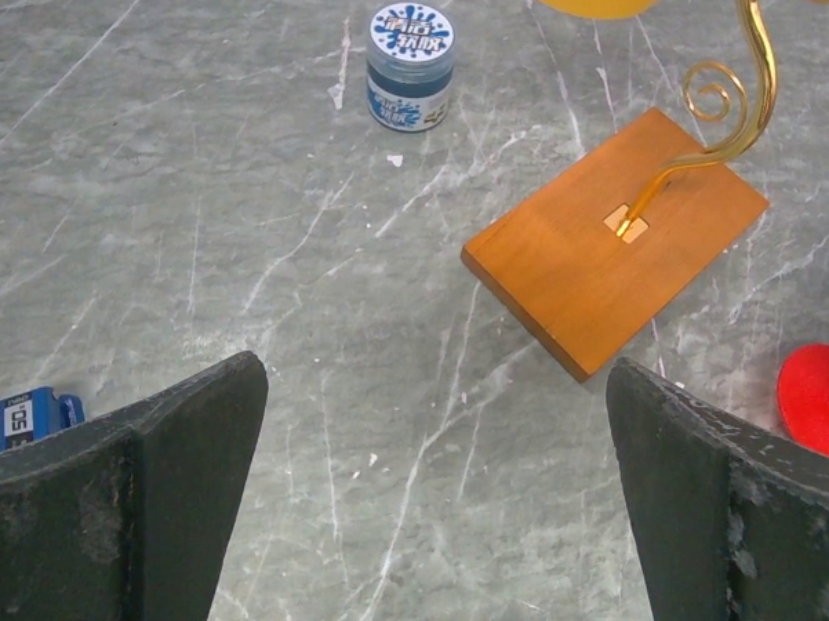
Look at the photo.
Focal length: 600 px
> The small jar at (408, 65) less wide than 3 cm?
no
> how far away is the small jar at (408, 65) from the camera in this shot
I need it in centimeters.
approx. 40.5 cm
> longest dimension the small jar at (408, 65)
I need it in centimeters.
approx. 9.0 cm
